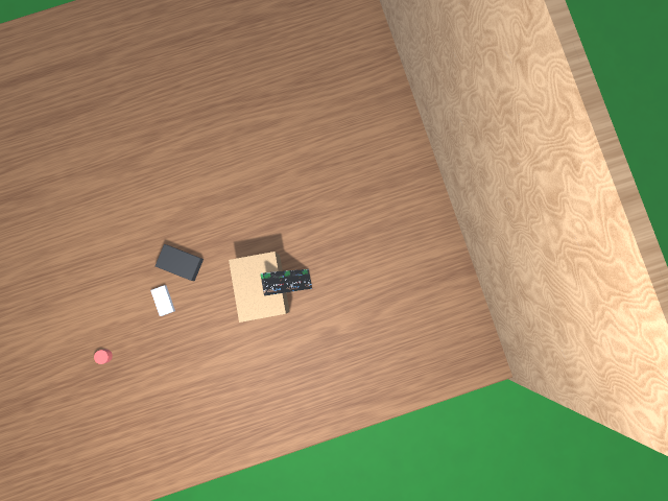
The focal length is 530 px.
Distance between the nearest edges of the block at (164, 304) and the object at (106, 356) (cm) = 12.4
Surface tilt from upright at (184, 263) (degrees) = 90
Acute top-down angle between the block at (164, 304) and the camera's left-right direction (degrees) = 69
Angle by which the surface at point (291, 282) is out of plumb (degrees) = 28
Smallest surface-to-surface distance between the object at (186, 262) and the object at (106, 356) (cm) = 19.4
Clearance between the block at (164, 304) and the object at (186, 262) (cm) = 2.9
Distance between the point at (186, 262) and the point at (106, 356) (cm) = 24.3
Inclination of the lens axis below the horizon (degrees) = 85
